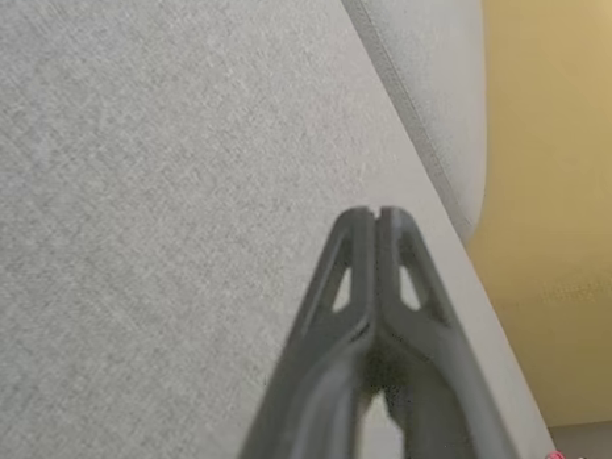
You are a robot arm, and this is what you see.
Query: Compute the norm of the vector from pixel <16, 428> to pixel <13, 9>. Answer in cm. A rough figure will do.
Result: I get 11 cm.
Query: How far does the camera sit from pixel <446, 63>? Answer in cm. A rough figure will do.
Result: About 73 cm from the camera.
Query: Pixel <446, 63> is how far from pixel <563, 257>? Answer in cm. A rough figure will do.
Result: Around 29 cm, point to point.
